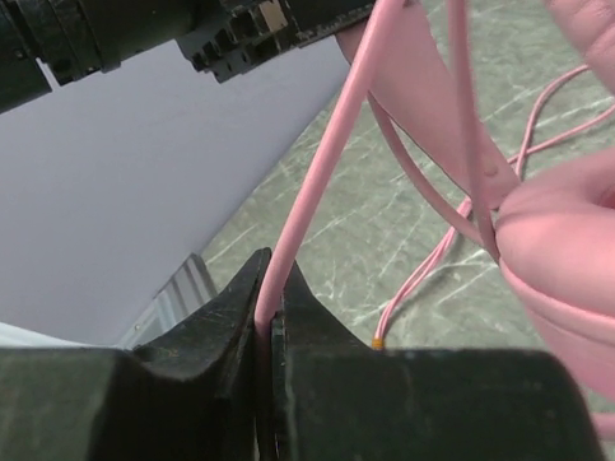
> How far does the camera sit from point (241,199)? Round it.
Estimated at 74 cm.
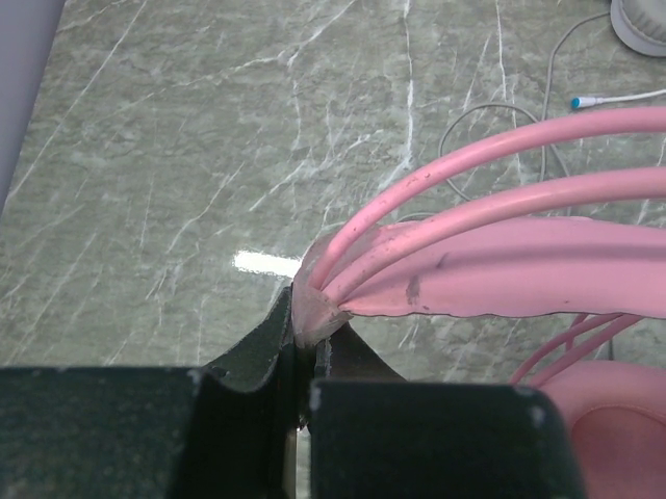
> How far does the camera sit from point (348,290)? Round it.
Estimated at 10 cm.
